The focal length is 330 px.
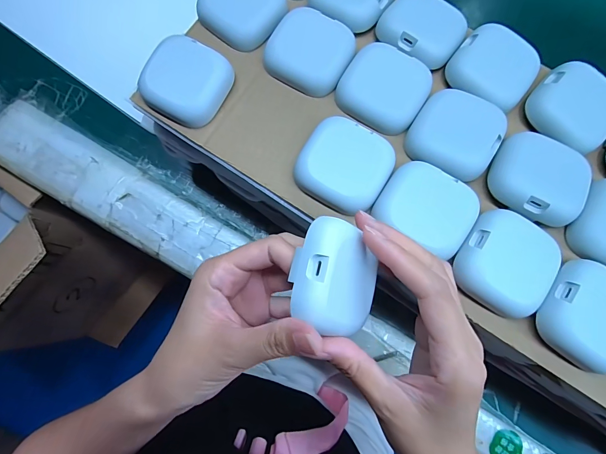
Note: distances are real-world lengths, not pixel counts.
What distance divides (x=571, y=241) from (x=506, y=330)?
0.273 feet

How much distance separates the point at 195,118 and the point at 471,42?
231 mm

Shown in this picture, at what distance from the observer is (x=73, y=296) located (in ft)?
1.924

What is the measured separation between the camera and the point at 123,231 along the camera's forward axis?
1.211 feet

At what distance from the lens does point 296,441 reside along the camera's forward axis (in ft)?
1.201

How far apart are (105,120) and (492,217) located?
0.429m

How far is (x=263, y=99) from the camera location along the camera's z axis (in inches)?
10.60

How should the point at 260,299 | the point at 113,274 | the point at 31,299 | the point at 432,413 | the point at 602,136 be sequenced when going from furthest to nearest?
the point at 113,274 → the point at 31,299 → the point at 602,136 → the point at 260,299 → the point at 432,413

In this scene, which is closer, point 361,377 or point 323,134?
point 361,377

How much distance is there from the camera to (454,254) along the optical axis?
9.26 inches

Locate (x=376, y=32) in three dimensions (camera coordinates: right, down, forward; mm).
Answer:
(62, -166, 279)

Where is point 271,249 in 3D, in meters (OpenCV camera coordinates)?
(-0.019, 0.013, 0.193)

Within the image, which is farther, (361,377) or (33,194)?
(33,194)

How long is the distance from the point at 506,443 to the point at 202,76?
1.442 ft

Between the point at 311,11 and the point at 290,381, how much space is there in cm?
44.9

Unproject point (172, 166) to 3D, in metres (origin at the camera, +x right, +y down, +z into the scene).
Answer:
(-0.156, -0.073, 0.390)

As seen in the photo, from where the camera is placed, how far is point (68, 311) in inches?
23.61

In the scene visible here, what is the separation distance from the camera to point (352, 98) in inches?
10.23

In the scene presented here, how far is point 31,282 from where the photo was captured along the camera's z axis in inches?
18.81

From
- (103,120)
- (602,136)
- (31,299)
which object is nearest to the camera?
(602,136)

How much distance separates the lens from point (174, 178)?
38.4 centimetres

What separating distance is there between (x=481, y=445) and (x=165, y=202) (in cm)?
41.9

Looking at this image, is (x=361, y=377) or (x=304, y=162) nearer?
(x=361, y=377)
